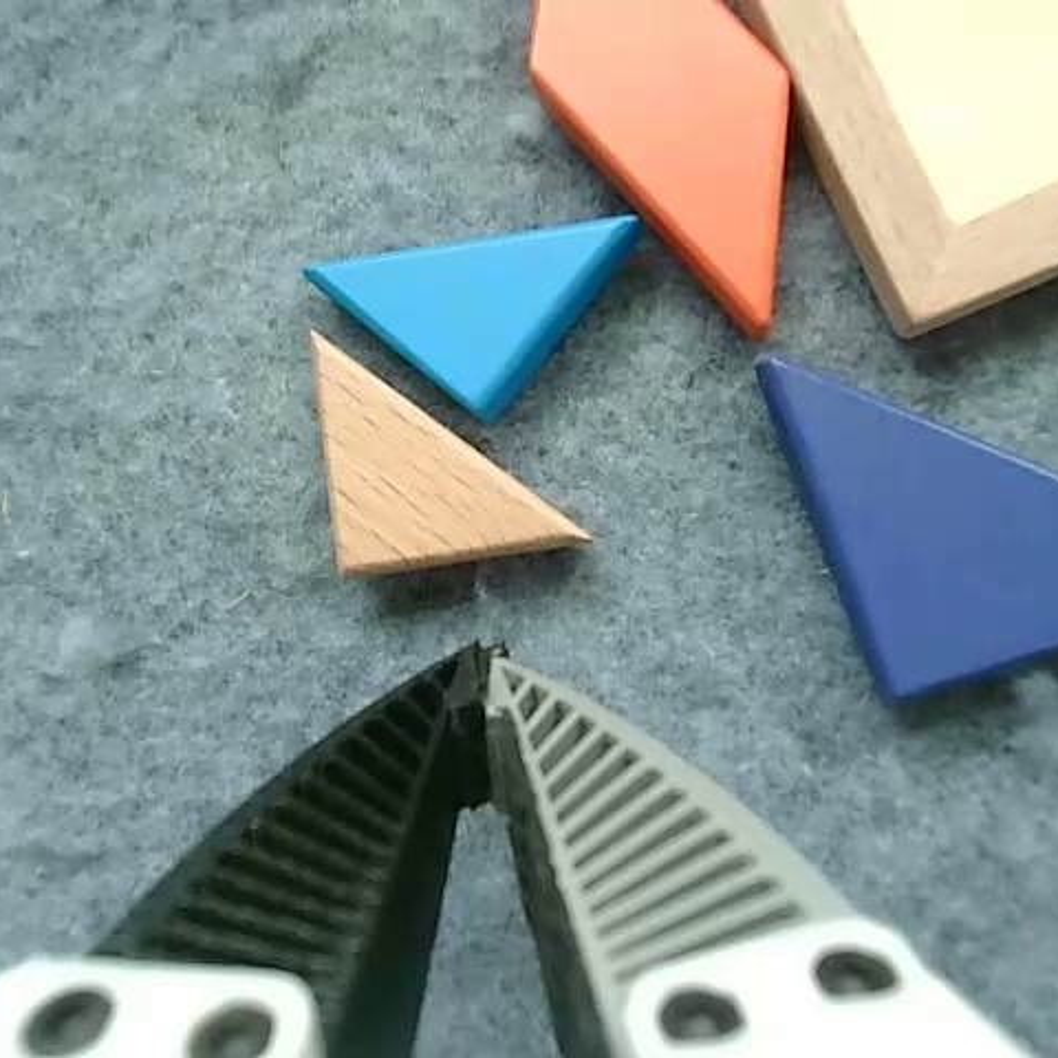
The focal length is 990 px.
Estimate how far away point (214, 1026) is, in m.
0.068
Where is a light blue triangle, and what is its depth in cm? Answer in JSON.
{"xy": [474, 307], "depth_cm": 13.4}
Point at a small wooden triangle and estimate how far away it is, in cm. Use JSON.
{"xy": [413, 472], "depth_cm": 13.3}
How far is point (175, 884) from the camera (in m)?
0.084
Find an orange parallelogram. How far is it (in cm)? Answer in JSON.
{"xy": [686, 111], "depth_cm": 13.2}
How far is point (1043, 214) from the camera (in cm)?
12.4
